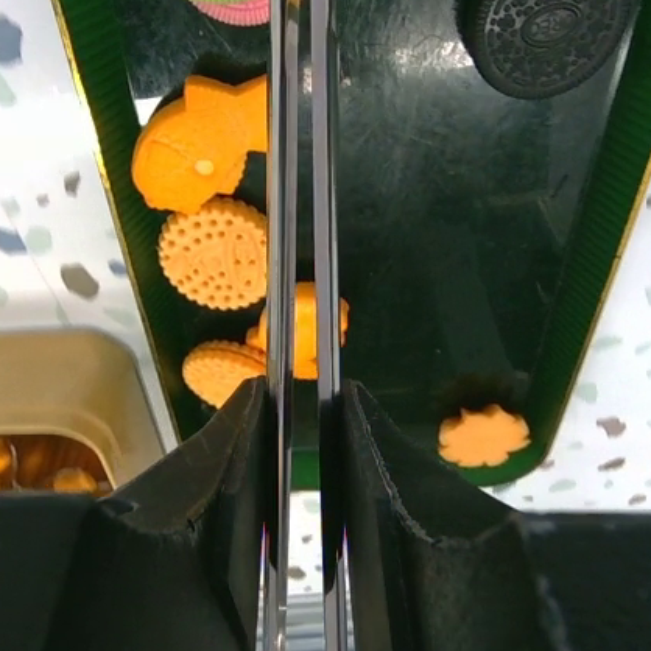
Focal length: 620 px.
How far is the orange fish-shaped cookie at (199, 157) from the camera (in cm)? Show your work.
Physical size ≈ 4.5 cm
Edges: (199, 77), (199, 209)
Size in pixels = 209 - 77 = 132 px
Distance = focal length · physical size / size in pixels = 620 · 4.5 / 132 = 21.1 cm
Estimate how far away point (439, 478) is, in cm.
8.5
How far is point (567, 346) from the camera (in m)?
0.264
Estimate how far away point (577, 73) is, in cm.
18.6
